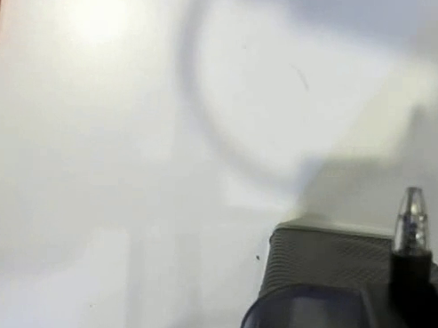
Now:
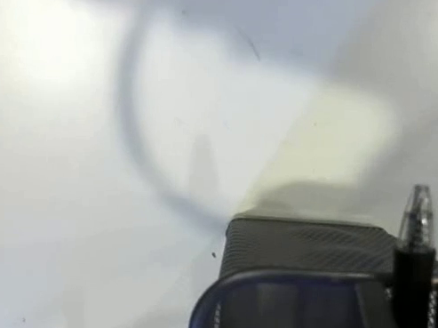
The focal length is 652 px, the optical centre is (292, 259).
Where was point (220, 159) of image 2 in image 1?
[269, 175]
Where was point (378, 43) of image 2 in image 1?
[415, 78]
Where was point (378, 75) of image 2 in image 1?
[413, 106]
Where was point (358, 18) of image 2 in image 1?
[398, 55]
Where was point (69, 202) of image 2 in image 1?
[136, 206]
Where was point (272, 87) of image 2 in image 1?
[318, 114]
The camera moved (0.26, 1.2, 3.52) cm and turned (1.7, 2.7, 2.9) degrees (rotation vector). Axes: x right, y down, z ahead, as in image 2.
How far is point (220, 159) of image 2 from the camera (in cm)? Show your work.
Same point in image 1: (269, 175)
Lens distortion: small
Without the rotation = (269, 175) rotated by (-1.7, -2.7, -2.9) degrees = (235, 196)
Shift in y = 196 - 159 = 37 px
Pixels from centre = 196 - 259 = -63 px
Depth = (focal length * move down - pixels from centre * move ahead) / shift = (652 * 1.2 - (-63) * 3.52) / 37 = (782.4 - (-221.76)) / 37 = 1004.16 / 37 = 27.1 cm
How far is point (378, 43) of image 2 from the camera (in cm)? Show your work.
Same point in image 1: (415, 78)
Lens distortion: small
Without the rotation = (415, 78) rotated by (-1.7, -2.7, -2.9) degrees = (374, 95)
Shift in y = 95 - 43 = 52 px
Pixels from centre = 95 - 259 = -164 px
Depth = (focal length * move down - pixels from centre * move ahead) / shift = (652 * 1.2 - (-164) * 3.52) / 52 = (782.4 - (-577.28)) / 52 = 1359.68 / 52 = 26.1 cm
